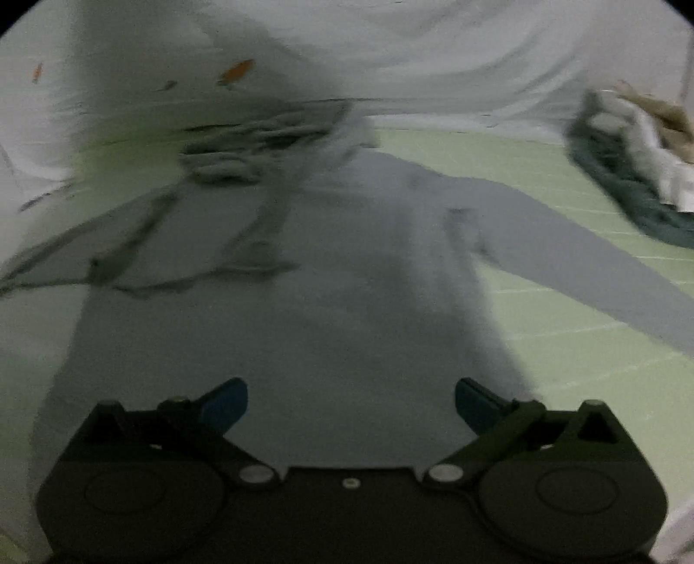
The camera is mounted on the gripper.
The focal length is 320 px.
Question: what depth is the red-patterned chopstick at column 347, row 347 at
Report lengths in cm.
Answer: not in view

Question: So how far is the surface at column 242, row 313 from the surface at column 150, row 356? Report lengths in cm.
Answer: 8.1 cm

Question: camera to the hoodie at column 304, row 304 distance pls
Report lengths in cm.
Answer: 23.9 cm

